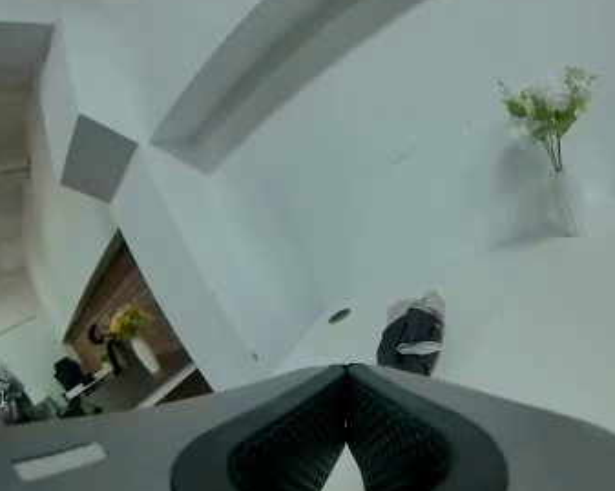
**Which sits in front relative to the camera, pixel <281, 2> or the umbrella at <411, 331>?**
the umbrella at <411, 331>

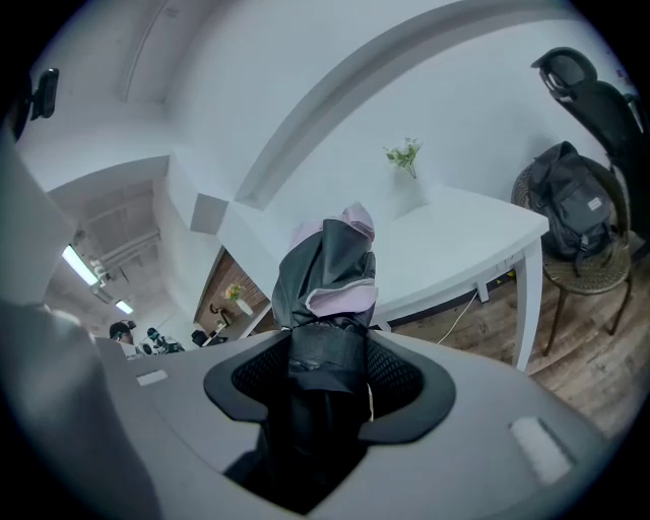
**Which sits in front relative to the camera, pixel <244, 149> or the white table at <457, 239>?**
the white table at <457, 239>

